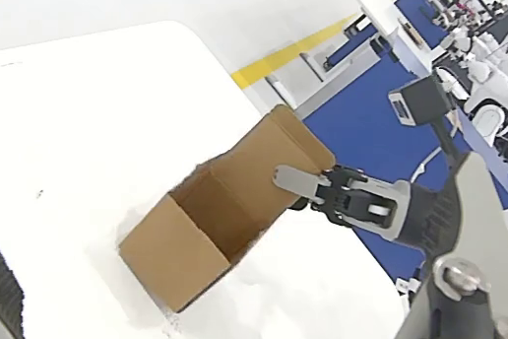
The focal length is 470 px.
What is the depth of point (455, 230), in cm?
9.8
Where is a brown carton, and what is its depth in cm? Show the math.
Pixel: (174, 233)
Edges: (142, 283), (307, 130)
Apparent size = sqrt((307 - 142)^2 + (283 - 130)^2) = 225 px
Real size ≈ 20.7 cm
Depth = focal length * real size / apparent size = 470 * 20.7 / 225 = 43.2 cm
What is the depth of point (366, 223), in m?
0.402
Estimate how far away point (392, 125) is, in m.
1.256
